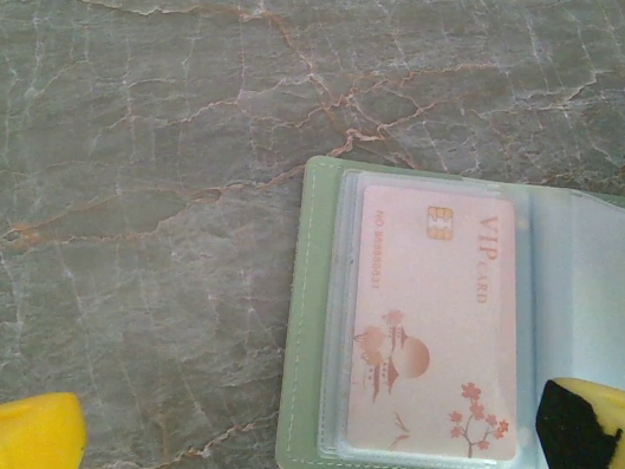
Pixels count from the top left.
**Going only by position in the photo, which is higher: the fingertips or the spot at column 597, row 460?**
The fingertips.

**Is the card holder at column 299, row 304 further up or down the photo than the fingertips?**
Up.

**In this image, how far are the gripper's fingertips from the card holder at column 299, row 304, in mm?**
62 millimetres.

